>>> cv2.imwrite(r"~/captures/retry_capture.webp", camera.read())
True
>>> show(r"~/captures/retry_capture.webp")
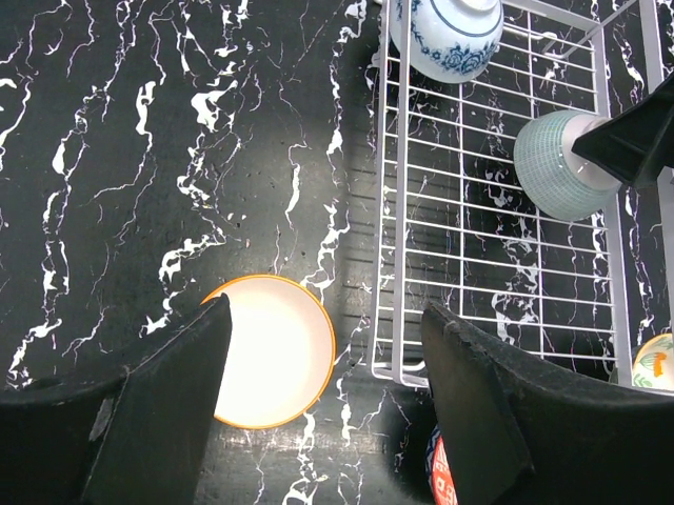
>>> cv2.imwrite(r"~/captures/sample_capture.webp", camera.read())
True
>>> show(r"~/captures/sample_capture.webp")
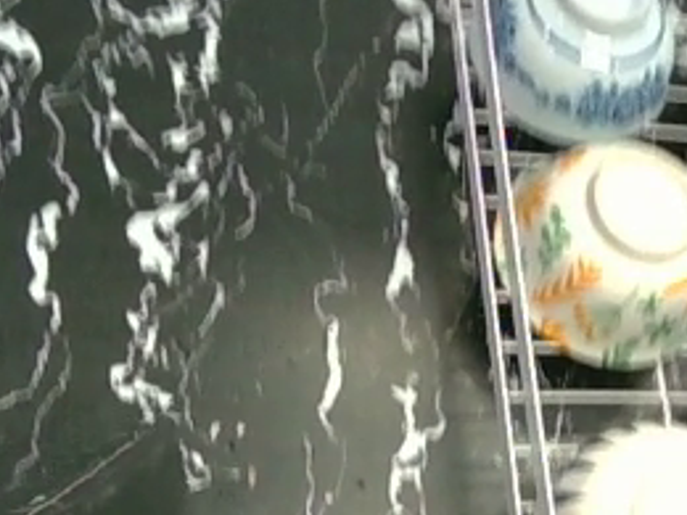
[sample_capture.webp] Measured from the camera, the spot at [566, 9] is 0.52 metres away.
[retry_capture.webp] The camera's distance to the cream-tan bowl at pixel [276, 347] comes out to 0.33 metres.
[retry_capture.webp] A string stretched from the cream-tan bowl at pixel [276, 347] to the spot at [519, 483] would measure 0.28 metres.
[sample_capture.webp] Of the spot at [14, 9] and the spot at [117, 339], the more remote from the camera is the spot at [14, 9].
